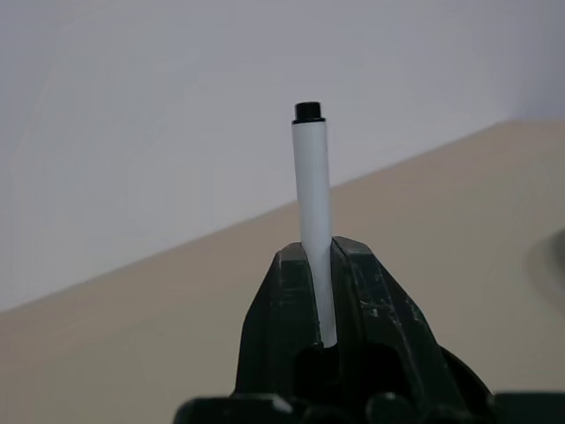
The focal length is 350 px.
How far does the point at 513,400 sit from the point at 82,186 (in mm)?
590

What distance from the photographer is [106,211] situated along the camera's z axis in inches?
21.65

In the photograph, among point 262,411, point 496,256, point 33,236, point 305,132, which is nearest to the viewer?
point 262,411

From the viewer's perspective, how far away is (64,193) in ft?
1.709

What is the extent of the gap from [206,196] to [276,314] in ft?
1.832

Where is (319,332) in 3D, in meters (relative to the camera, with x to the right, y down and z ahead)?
(0.007, 0.021, 0.062)

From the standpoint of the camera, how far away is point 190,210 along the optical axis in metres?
0.601

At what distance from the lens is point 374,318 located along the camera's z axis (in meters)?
0.064

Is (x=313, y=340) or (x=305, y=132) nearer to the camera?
(x=313, y=340)

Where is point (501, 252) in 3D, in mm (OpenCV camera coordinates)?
(223, 38, 347)

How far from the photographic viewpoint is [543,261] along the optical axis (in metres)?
0.317

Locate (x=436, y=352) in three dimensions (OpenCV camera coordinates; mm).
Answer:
(28, 24, 61)

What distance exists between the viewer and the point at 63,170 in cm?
51.2

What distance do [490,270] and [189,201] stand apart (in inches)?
17.85

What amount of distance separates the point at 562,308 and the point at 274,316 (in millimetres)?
296

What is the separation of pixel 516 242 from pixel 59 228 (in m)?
0.611

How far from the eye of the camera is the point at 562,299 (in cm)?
26.9

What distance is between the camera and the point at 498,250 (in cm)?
35.1

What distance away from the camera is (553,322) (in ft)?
0.817

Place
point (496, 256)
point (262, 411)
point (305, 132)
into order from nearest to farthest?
point (262, 411) < point (305, 132) < point (496, 256)

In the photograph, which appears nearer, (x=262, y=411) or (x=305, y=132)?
(x=262, y=411)

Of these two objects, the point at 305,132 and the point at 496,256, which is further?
the point at 496,256

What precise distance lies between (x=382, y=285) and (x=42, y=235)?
1.956 ft
